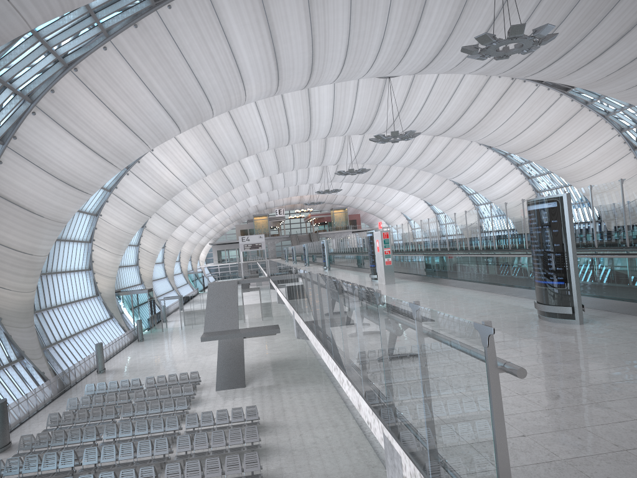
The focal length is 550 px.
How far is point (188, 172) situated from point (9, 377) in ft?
79.2

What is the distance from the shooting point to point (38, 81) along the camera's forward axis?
2319cm

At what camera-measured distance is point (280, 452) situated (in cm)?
1776

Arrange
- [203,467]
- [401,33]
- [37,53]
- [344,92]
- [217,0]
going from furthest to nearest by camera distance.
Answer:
[344,92], [401,33], [217,0], [37,53], [203,467]

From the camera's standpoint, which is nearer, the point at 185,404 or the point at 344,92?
the point at 185,404

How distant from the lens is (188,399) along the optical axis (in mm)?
24145

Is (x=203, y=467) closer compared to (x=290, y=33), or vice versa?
(x=203, y=467)

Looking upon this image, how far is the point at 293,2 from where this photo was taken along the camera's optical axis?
25.5 metres

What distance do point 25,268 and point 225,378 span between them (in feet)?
39.6

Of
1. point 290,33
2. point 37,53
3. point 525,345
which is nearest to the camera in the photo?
point 525,345

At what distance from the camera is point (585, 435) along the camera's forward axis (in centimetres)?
373

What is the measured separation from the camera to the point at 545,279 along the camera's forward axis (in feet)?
27.2

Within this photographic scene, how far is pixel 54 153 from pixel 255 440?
17343 mm

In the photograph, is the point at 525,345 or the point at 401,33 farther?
the point at 401,33

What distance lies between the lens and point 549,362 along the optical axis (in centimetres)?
583

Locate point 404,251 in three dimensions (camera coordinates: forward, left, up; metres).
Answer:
(26.10, -4.05, -0.57)

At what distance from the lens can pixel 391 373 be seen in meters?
3.94

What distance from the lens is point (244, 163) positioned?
207 ft

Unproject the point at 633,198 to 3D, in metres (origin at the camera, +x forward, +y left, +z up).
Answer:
(10.30, -5.88, 0.76)

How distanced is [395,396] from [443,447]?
965 mm

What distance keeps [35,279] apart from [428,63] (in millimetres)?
25798

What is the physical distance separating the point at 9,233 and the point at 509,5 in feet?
90.8

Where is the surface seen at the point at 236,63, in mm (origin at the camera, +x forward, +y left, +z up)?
(27729, 4112, 8833)
